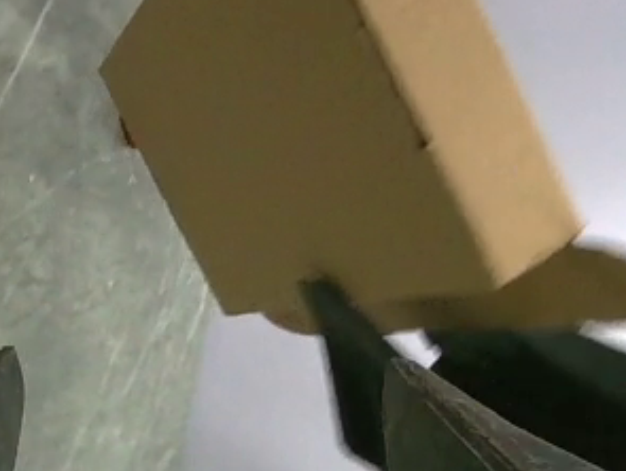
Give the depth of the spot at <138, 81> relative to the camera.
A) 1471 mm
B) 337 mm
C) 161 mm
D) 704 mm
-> B
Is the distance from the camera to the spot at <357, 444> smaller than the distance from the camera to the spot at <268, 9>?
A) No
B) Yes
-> A
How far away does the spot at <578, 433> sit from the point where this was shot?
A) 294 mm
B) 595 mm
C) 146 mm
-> A
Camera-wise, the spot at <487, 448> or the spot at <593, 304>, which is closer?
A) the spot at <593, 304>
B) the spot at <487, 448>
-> B
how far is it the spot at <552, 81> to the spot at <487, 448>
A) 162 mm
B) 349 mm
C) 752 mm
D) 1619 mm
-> C
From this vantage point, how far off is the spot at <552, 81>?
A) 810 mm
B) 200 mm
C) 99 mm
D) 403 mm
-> A
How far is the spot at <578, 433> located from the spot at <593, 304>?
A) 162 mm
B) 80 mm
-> B
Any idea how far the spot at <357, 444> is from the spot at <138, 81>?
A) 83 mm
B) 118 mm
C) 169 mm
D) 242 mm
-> C
